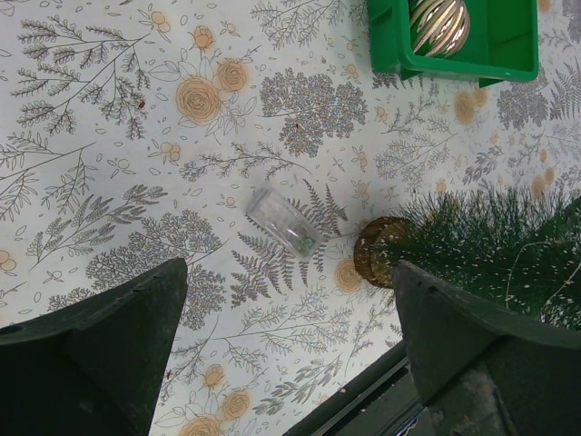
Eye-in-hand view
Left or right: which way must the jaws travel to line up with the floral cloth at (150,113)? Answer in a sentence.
Relative to the gripper, the floral cloth at (150,113) is on the left.
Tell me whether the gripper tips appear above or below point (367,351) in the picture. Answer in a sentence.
The gripper tips appear above point (367,351) in the picture.
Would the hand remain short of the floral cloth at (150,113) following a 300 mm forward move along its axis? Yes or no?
No.
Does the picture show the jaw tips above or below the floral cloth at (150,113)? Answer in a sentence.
In the picture, the jaw tips are below the floral cloth at (150,113).
